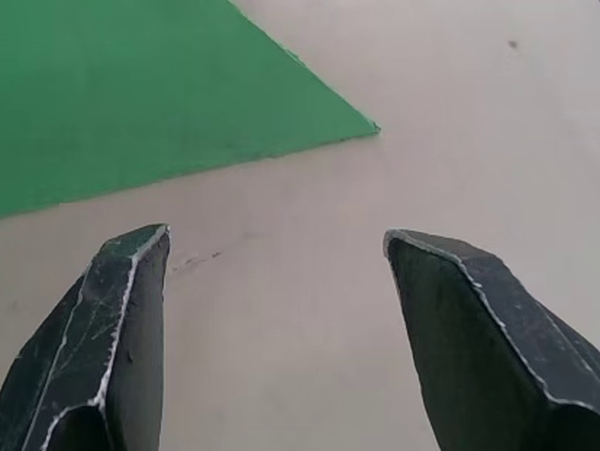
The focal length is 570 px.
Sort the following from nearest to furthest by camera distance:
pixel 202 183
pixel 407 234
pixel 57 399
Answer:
pixel 57 399, pixel 407 234, pixel 202 183

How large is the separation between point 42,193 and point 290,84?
84mm

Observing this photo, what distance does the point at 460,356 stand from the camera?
76 mm

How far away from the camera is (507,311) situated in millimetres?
71

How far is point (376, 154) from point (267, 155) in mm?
39

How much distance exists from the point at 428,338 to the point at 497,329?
2.0 centimetres

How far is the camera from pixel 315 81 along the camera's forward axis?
0.612 feet

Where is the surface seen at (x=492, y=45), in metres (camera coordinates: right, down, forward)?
(0.078, -0.073, 0.233)

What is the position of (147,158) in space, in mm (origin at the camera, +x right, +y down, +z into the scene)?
(-44, -19, 157)

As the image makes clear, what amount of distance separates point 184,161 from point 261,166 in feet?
0.081

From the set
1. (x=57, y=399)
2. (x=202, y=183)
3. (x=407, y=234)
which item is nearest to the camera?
(x=57, y=399)

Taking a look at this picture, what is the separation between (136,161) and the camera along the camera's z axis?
0.156m

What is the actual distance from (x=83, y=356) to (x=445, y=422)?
0.050 meters

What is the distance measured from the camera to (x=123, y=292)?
0.071 meters

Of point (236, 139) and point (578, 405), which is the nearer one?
point (578, 405)

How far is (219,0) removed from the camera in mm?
186

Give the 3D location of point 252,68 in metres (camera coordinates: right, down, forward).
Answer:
(-0.015, -0.051, 0.180)

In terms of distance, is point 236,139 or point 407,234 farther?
point 236,139

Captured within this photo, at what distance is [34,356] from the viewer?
0.064 m

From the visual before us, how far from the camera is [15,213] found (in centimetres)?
14.2

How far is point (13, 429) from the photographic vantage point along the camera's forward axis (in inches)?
2.24

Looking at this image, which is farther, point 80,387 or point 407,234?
point 407,234
